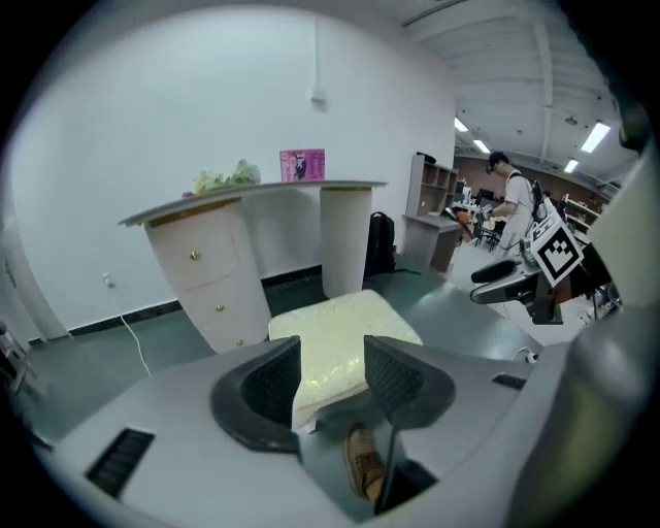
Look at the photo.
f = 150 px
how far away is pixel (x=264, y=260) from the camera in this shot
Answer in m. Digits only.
1.081
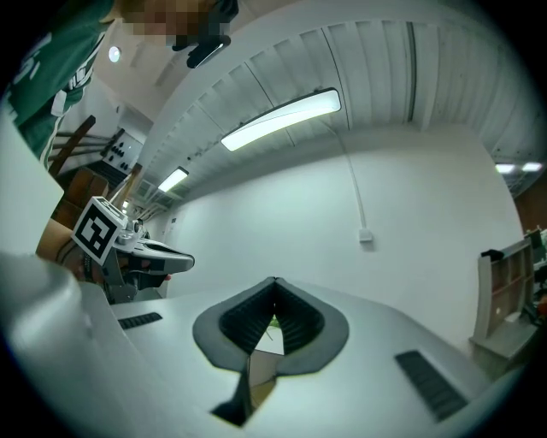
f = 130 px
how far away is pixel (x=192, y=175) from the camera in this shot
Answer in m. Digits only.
2.003
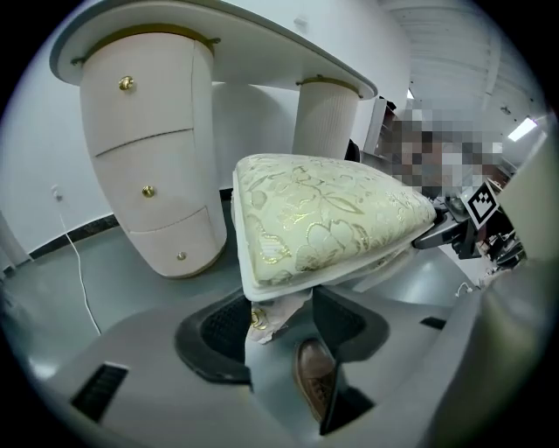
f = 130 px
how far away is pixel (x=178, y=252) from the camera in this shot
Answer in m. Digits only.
0.370
